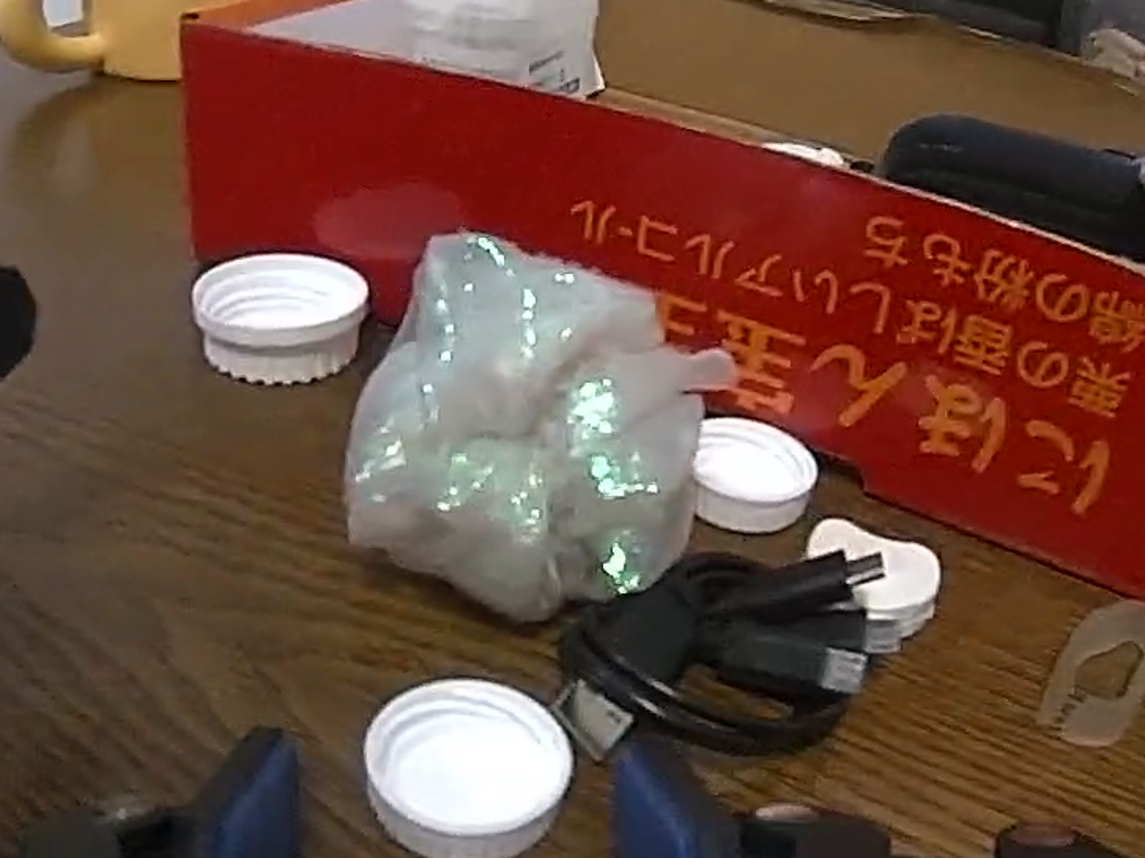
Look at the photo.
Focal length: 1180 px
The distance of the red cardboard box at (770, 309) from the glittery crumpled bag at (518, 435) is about 3.2in.
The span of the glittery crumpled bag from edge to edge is 2.3in.
